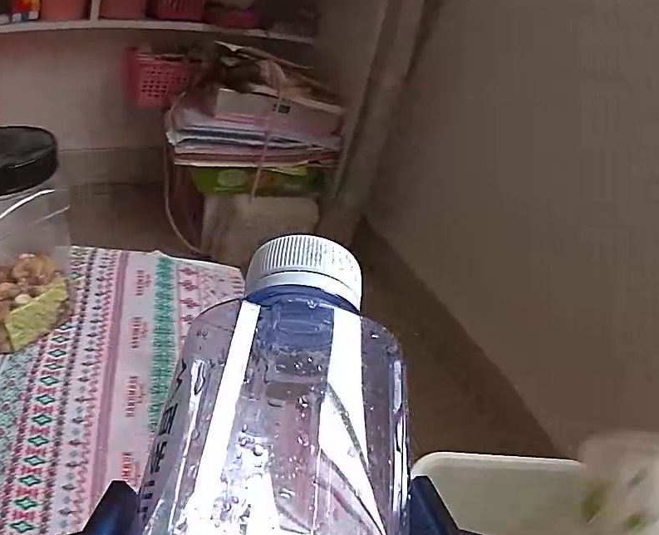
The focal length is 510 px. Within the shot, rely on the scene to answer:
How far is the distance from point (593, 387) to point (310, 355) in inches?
26.79

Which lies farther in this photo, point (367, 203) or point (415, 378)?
point (367, 203)

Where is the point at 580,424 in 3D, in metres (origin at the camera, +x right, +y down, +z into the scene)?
(0.373, 0.210, 0.659)

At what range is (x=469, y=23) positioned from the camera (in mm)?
860

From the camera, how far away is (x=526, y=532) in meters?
0.44

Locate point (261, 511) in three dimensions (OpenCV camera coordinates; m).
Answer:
(-0.012, 0.044, 0.084)

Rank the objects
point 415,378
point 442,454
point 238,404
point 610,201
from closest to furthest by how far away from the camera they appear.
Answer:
1. point 238,404
2. point 442,454
3. point 610,201
4. point 415,378

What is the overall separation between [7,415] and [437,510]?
0.34m

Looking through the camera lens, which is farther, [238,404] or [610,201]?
[610,201]

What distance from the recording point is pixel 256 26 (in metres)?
0.99

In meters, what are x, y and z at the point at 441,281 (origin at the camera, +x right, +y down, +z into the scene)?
(0.210, 0.021, 0.946)

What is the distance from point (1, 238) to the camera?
0.32 metres

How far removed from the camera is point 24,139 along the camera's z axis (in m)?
0.33

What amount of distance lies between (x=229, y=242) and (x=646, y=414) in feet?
2.51

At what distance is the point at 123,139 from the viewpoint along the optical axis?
1182 mm

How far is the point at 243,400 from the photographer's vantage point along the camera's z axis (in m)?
0.10

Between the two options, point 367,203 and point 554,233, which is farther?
point 367,203

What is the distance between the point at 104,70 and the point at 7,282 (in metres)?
0.92

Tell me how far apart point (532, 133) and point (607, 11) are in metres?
0.25

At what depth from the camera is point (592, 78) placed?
647mm

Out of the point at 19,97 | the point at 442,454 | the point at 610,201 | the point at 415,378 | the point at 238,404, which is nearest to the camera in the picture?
the point at 238,404

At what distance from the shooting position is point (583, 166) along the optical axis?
674 mm

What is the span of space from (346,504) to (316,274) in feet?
0.19
